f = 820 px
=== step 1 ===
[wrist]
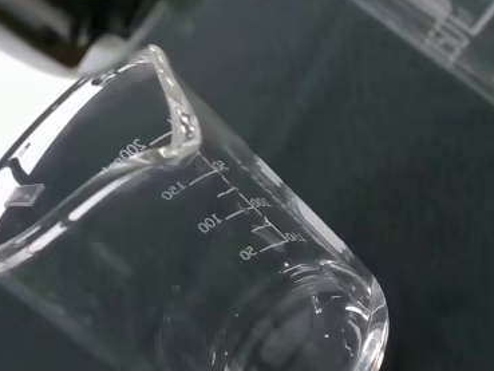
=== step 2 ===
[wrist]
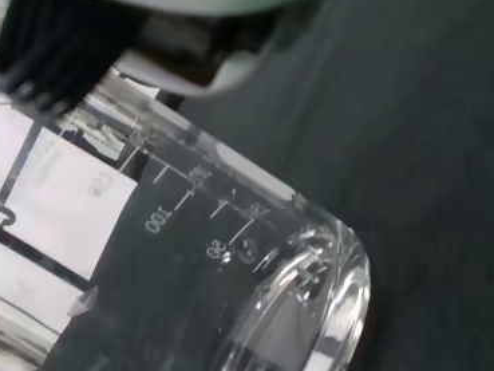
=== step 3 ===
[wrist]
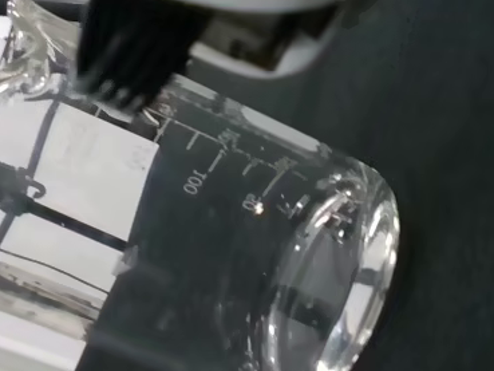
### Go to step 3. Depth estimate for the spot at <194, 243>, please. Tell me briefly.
Depth: 0.179m.

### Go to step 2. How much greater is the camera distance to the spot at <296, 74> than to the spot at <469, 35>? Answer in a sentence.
I'd say 0.136m.

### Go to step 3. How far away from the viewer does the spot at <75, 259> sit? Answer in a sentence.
The spot at <75, 259> sits about 0.170m away.

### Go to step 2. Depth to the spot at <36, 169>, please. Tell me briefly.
0.153m.

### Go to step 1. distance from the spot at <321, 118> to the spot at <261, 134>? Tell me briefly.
About 0.034m apart.

